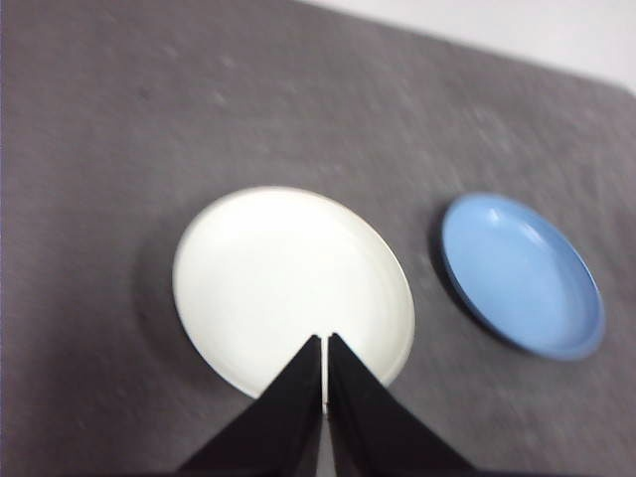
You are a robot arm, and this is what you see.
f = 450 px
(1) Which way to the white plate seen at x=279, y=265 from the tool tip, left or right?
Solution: left
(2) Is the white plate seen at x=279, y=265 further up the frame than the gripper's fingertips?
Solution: yes
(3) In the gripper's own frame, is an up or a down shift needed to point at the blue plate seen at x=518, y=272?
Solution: down
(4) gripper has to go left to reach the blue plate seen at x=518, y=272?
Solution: no
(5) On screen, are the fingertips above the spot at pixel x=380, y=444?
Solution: yes
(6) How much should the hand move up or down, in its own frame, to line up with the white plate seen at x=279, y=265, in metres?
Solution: down: 0.091 metres
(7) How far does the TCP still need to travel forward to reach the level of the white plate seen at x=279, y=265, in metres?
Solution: roughly 0.260 metres
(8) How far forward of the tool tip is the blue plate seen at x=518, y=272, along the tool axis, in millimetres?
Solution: roughly 359 millimetres
